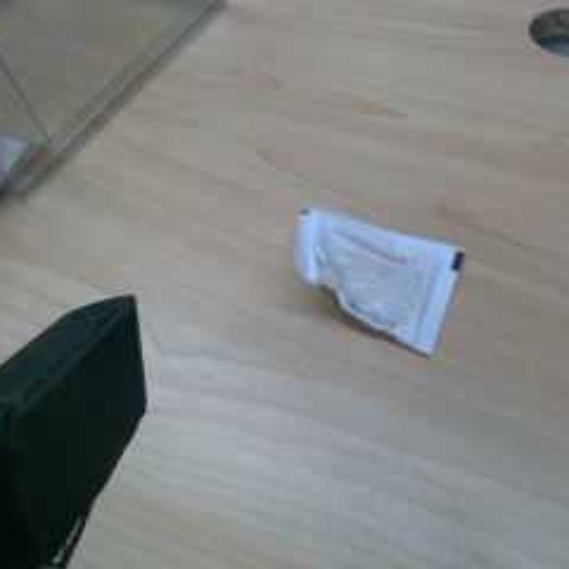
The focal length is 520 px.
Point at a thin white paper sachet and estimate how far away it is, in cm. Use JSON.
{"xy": [390, 271], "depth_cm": 20.1}
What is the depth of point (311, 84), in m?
0.278
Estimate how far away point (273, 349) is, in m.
0.192
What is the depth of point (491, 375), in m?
0.181
